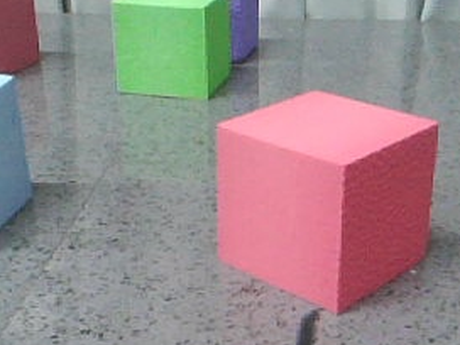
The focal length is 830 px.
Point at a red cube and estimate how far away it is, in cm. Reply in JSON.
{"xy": [325, 198], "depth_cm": 28.9}
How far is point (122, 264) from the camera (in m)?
0.339
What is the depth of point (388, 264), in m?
0.321
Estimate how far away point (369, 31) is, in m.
0.711
